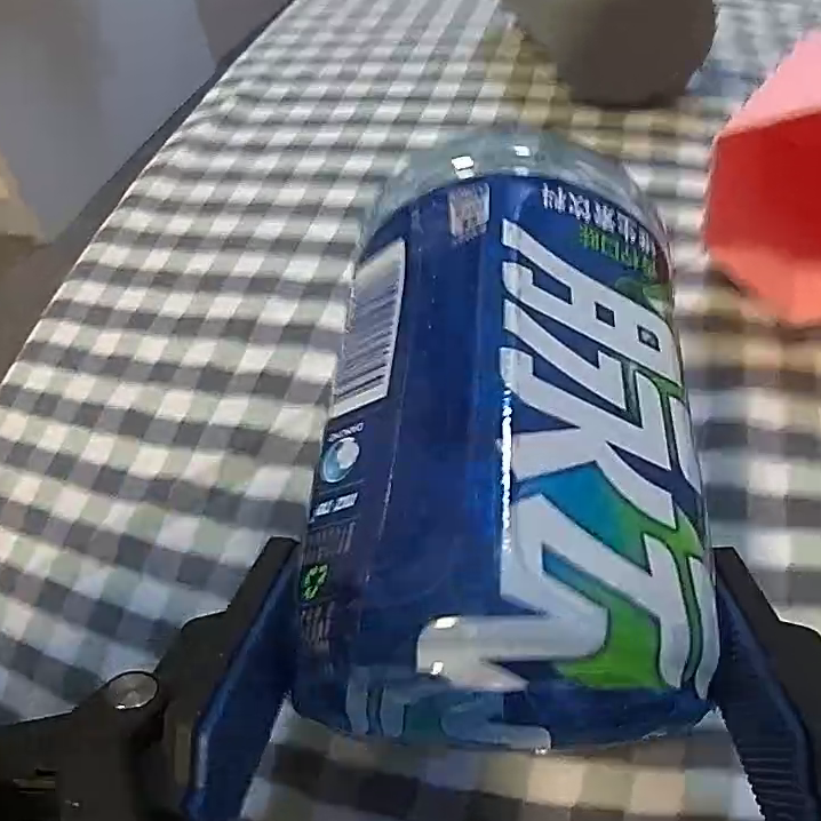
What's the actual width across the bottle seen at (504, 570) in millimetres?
Best guess: 56 mm.
